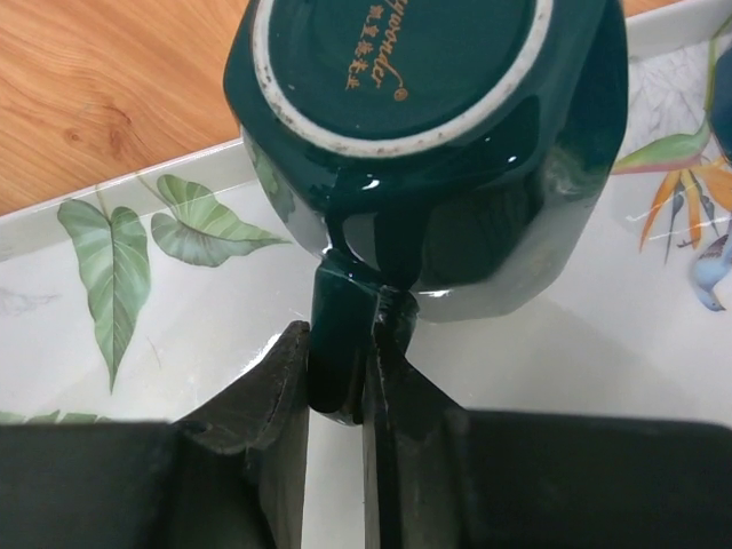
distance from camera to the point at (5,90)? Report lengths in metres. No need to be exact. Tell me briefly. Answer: About 0.21 meters from the camera.
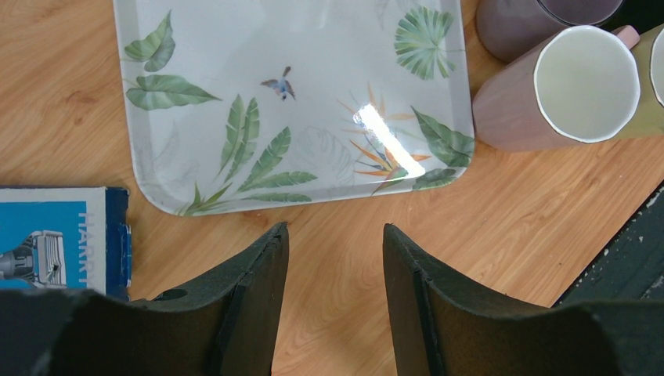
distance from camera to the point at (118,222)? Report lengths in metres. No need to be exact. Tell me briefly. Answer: About 0.28 meters from the camera.
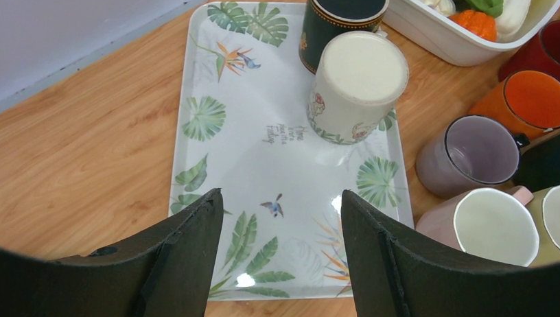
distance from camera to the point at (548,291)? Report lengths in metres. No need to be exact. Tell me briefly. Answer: About 0.04 meters from the camera.
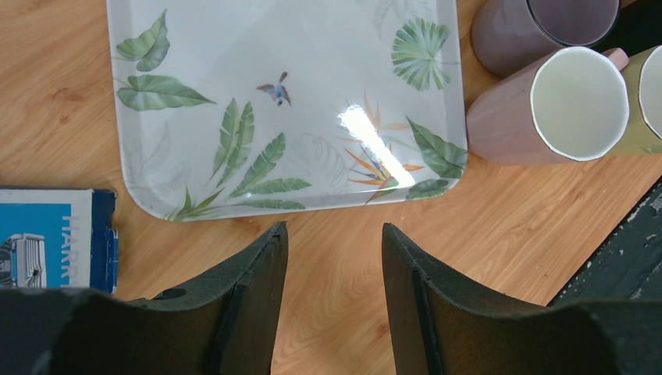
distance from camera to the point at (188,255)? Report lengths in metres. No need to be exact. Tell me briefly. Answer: About 0.30 meters from the camera.
